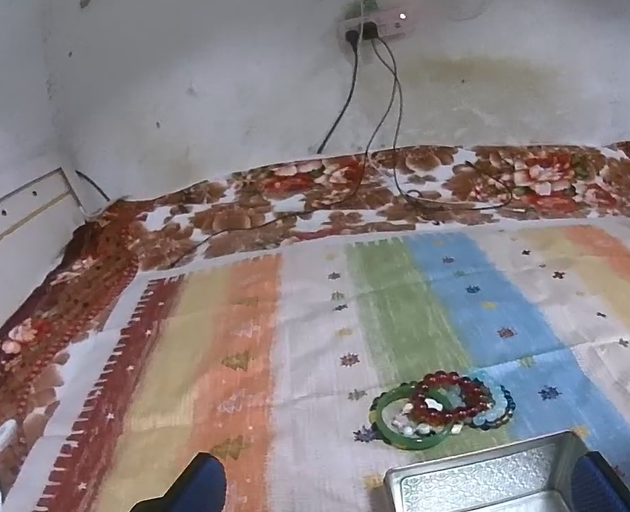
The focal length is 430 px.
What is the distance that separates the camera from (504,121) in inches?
44.82

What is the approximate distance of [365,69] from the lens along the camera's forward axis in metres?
1.110

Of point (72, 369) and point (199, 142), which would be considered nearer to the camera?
point (72, 369)

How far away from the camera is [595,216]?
0.812 meters

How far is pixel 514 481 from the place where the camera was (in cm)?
25.2

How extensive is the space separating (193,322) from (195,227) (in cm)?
42.2

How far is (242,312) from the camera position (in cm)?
61.4

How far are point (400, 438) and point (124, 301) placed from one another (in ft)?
1.917

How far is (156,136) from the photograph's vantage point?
1.189 metres

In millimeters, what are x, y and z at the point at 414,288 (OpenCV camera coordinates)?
(145, 46, 607)

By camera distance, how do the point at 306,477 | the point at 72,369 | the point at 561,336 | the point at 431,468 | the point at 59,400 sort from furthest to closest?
the point at 72,369, the point at 59,400, the point at 561,336, the point at 306,477, the point at 431,468

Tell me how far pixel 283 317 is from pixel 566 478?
418mm

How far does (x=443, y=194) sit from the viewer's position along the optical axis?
99.9 centimetres

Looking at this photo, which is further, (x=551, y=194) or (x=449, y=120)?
(x=449, y=120)

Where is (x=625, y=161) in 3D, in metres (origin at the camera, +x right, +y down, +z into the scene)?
(0.877, -0.328, 0.988)

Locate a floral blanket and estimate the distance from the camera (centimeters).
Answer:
[391, 188], 104.5 centimeters

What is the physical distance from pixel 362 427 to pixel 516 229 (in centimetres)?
58.3

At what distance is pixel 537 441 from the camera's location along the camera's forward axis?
242 mm
